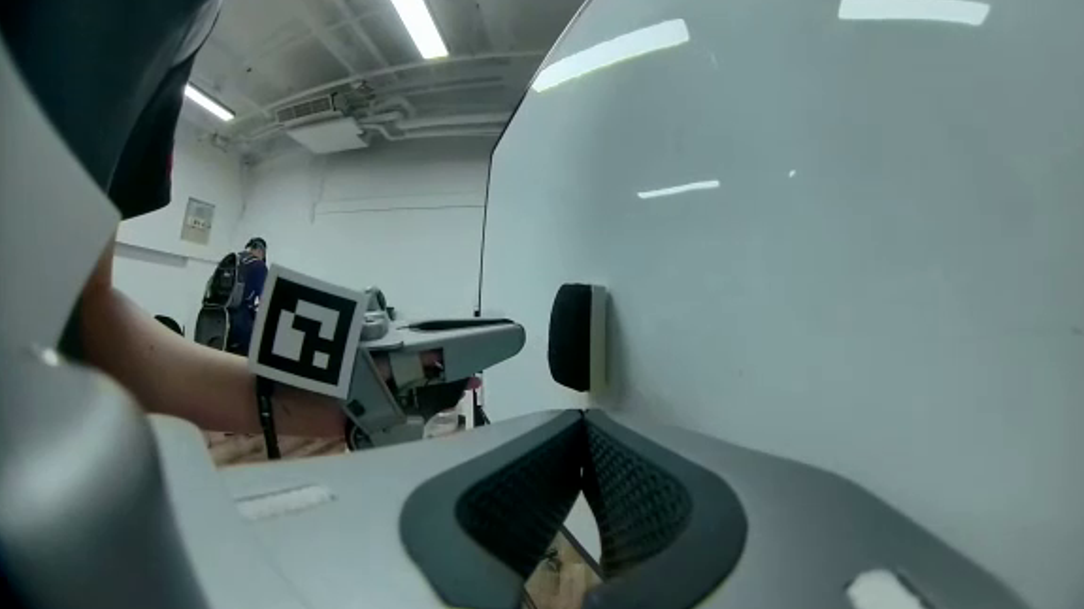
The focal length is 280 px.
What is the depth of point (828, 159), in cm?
12.3
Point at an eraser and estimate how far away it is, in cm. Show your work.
Position in the image: (577, 338)
Opposite edges: (575, 392), (580, 282)
Span in the image = √((580 − 575)² + (392 − 282)²) = 110 px
Physical span ≈ 11.4 cm
Distance = focal length × physical span / span in the image = 280 × 11.4 / 110 = 29.0 cm
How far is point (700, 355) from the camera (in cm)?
19.2
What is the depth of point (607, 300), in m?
0.30
